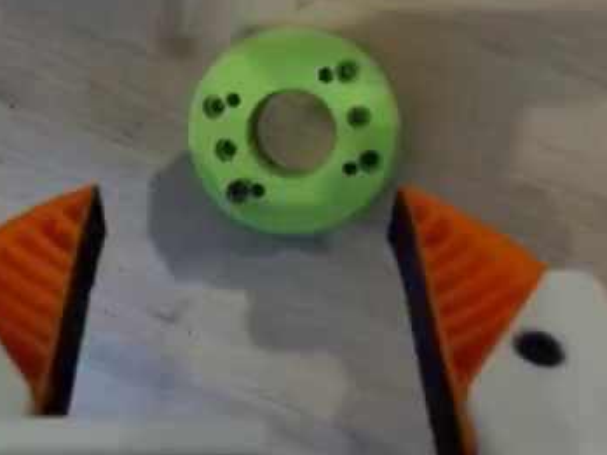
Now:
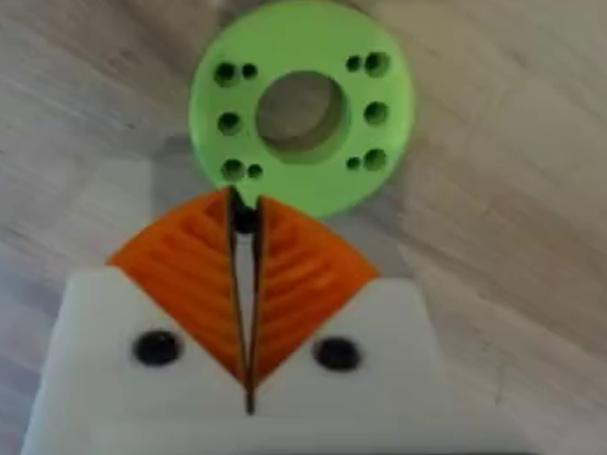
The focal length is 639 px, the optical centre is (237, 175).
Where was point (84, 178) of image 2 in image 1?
[123, 240]
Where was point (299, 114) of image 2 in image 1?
[296, 142]
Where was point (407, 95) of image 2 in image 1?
[382, 97]
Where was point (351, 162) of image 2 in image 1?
[348, 168]
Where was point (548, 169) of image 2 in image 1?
[574, 147]
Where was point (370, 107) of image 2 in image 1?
[353, 113]
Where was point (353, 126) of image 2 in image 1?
[339, 132]
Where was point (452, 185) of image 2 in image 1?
[473, 184]
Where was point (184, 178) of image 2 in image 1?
[208, 225]
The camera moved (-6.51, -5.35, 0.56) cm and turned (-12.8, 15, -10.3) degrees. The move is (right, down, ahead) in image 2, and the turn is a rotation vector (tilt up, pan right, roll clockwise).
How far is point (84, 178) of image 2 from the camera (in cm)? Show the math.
Match in image 1: (123, 240)
Lens distortion: small
With the camera's turn undone = (123, 240) rotated by (12.8, -15, 10.3) degrees = (-61, 56)
Shift in x = -61 − 84 = -145 px
Pixels from centre = -61 − 237 = -298 px
Depth = (focal length × move right − pixels from centre × move ahead) / shift = (639 × (-6.51) − (-298) × 0.56) / (-145) = (-4159.89 − (-166.88)) / (-145) = -3993.01 / (-145) = 27.5 cm
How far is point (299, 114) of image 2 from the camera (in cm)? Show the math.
Match in image 1: (296, 142)
Lens distortion: small
With the camera's turn undone = (296, 142) rotated by (12.8, -15, 10.3) degrees = (145, -10)
Shift in x = 145 − 299 = -154 px
Pixels from centre = 145 − 237 = -92 px
Depth = (focal length × move right − pixels from centre × move ahead) / shift = (639 × (-6.51) − (-92) × 0.56) / (-154) = (-4159.89 − (-51.52)) / (-154) = -4108.37 / (-154) = 26.7 cm
